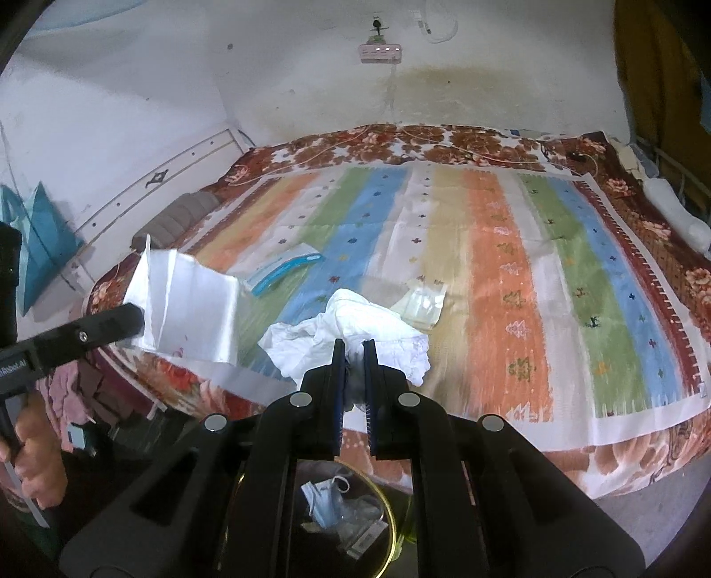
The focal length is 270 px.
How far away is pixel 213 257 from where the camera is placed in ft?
2.236

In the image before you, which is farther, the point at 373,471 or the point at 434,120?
the point at 434,120

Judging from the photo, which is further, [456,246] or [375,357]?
[456,246]

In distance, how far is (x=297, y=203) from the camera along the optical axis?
82.6 centimetres

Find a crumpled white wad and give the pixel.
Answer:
(356, 320)

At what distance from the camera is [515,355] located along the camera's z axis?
1.066 ft

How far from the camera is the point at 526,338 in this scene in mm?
340

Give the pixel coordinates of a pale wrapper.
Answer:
[422, 303]

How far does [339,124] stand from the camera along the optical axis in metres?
1.210

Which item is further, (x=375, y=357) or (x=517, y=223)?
(x=517, y=223)

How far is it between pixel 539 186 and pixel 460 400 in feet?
2.434

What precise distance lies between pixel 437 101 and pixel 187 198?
116.6 cm

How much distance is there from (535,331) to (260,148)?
157.1 centimetres

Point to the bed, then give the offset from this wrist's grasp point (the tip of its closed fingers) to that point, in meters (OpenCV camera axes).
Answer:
[489,249], offset (0.274, -0.100, 0.369)

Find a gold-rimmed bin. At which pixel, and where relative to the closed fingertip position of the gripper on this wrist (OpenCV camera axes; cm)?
(348, 511), offset (-0.8, 36.6, 22.3)

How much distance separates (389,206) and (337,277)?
10.92 inches

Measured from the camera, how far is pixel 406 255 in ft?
1.737

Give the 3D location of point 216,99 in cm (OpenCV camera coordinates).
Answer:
(-80.7, -107.8, 120.3)

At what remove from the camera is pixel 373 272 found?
0.514 meters

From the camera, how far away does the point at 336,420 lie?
7.2cm

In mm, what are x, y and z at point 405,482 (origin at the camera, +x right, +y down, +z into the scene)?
(67, 254, 273)
